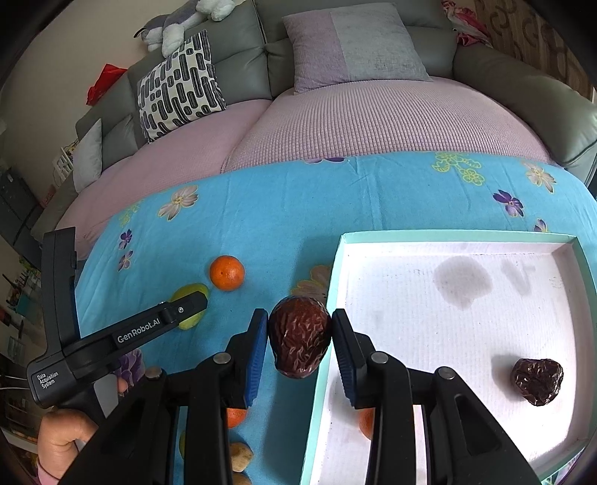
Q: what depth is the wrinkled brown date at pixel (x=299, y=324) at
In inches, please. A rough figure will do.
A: About 4 inches.
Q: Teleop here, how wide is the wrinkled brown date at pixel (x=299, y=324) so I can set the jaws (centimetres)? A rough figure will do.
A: That'd be about 3 centimetres.
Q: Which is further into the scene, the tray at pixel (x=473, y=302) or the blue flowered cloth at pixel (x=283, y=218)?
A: That's the blue flowered cloth.
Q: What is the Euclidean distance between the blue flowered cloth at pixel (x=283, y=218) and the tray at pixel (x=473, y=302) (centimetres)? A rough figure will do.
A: approx 21 centimetres
